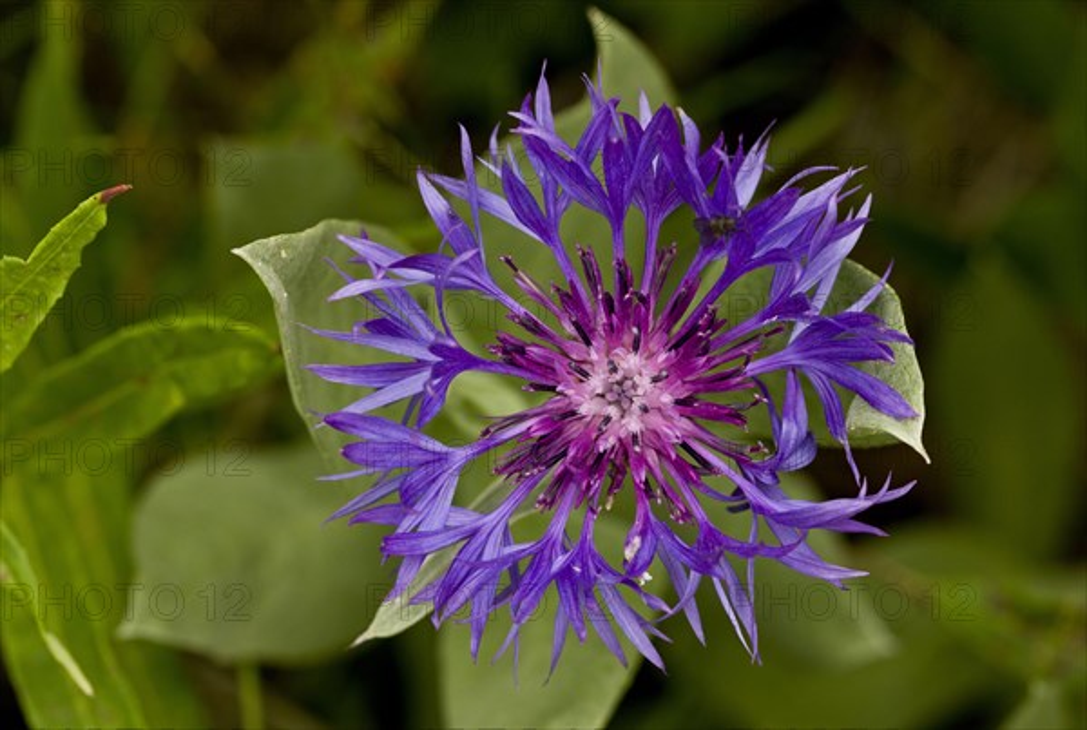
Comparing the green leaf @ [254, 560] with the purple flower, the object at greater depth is the green leaf.
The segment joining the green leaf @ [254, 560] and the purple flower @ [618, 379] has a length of 2.7 inches.
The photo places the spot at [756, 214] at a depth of 7.4 inches.
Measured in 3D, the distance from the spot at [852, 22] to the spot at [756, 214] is 5.0 inches.
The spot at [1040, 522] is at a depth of 11.6 inches.
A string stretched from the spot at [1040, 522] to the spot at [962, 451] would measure 0.6 inches.
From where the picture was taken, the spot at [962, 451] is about 11.7 inches away.
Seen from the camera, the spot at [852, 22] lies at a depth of 12.1 inches.
